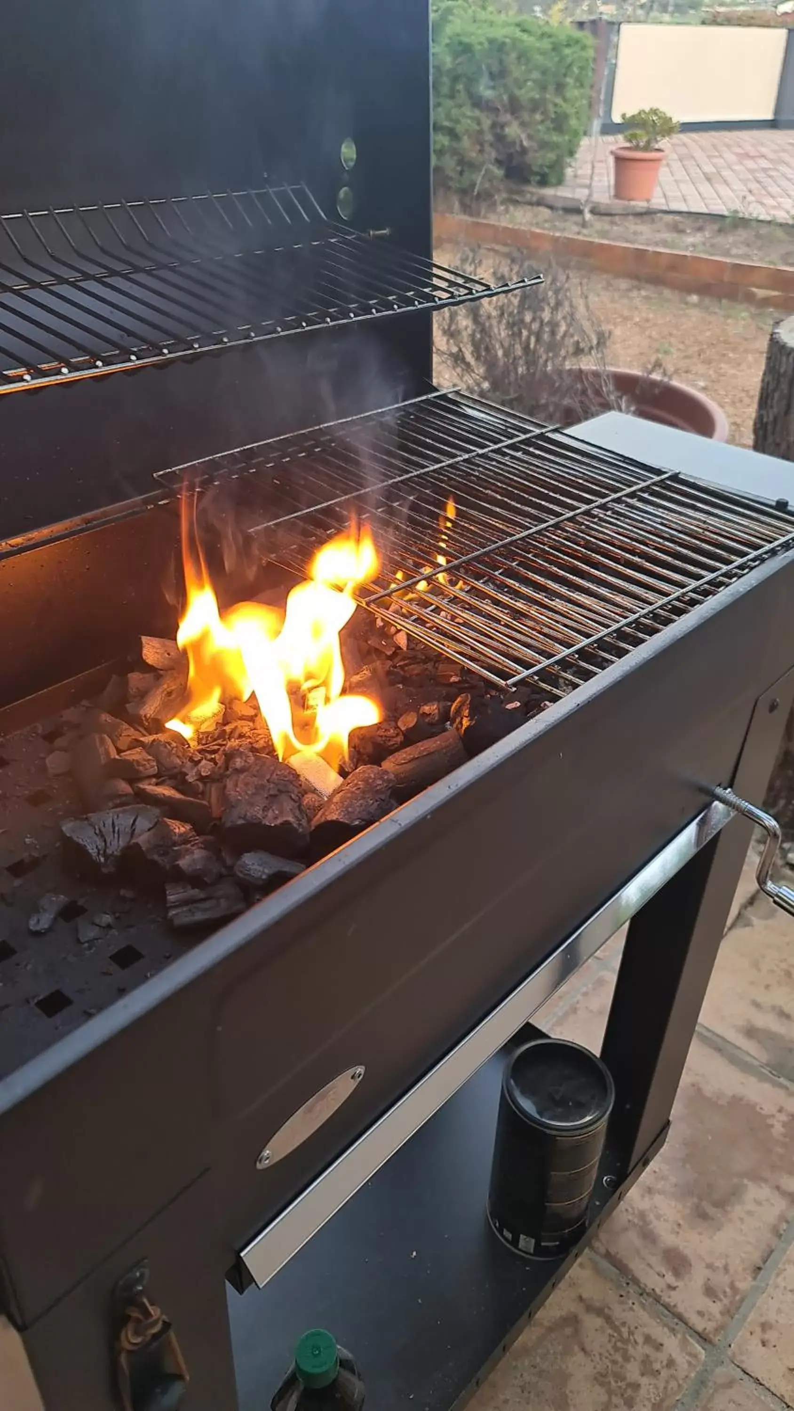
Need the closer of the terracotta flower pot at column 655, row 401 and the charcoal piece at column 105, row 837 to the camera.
The charcoal piece
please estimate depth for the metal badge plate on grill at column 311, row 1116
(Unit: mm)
894 millimeters
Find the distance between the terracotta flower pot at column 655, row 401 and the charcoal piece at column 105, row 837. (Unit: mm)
2147 millimeters
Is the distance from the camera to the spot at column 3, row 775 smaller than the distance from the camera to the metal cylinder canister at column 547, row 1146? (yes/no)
Yes
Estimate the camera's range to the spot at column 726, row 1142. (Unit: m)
1.59 meters
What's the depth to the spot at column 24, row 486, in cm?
114 centimeters
